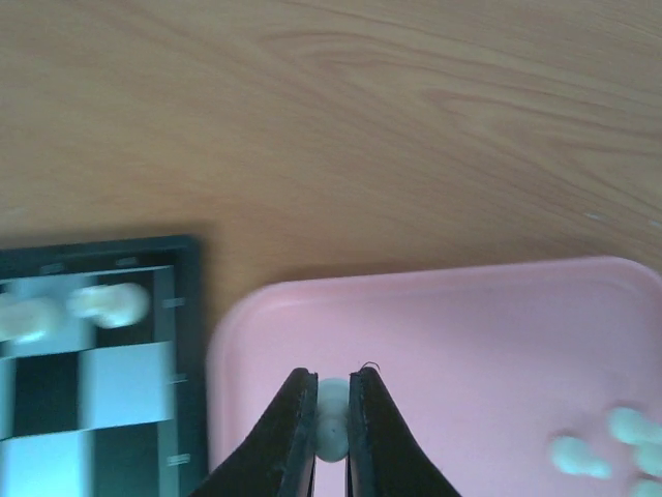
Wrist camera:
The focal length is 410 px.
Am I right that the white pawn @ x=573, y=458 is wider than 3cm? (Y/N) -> N.
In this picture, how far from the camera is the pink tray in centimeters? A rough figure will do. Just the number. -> 19
